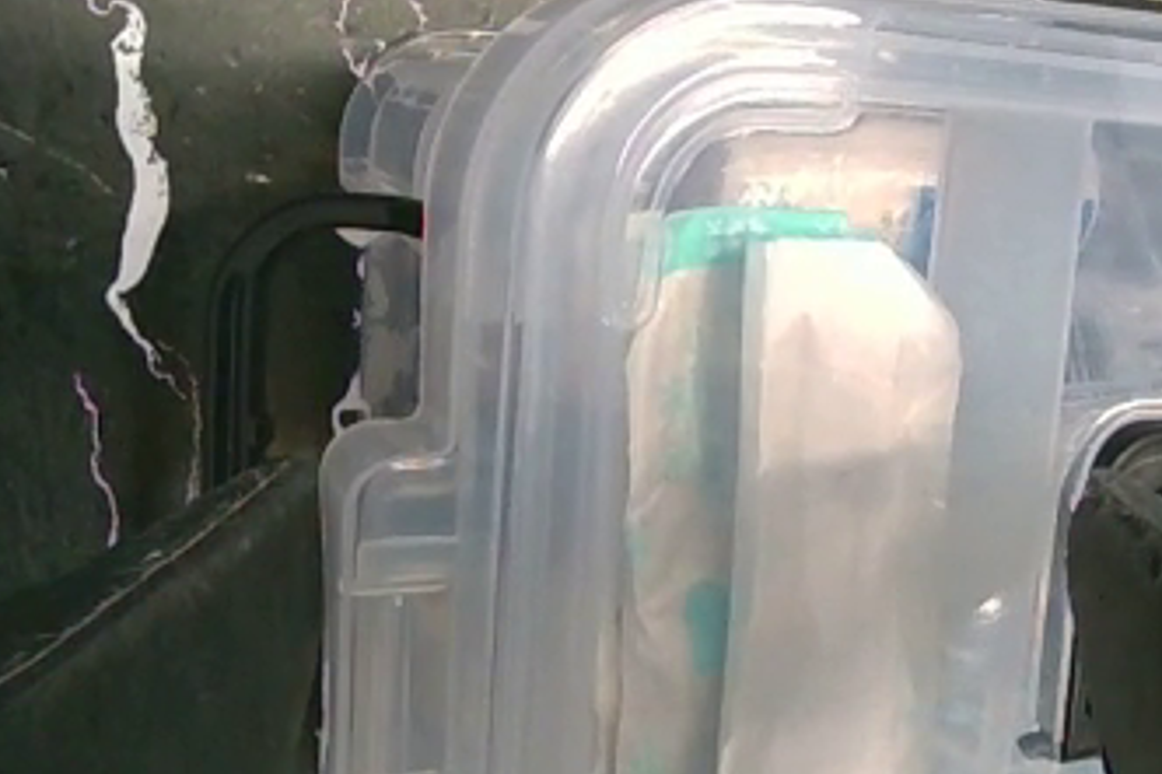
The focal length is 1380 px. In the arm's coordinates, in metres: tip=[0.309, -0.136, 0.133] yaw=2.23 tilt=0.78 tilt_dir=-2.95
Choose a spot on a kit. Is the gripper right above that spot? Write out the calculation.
Kit: at (1086, 383)
Where the gripper would land: (686, 490)
Gap right in the image ≈ 0.047 m
Gap up in the image ≈ 0.009 m
Image right, in the arm's axes = (cos(yaw), sin(yaw)) = (cos(2.23), sin(2.23)) = (-0.612, 0.790)
Image up, in the arm's axes = (-sin(yaw), cos(yaw)) = (-0.790, -0.612)
Move = gap right × image right + gap up × image up = 0.047 × (-0.612, 0.790) + 0.009 × (-0.790, -0.612) = (-0.036, 0.032) m
New position = tip + move = (0.309, -0.136) + (-0.036, 0.032) = (0.273, -0.104) m
Length of the move = √((-0.036)² + 0.032²) = 0.048 m
Lined up (within 0.02 m)? 0.048 ≥ 0.02, so no
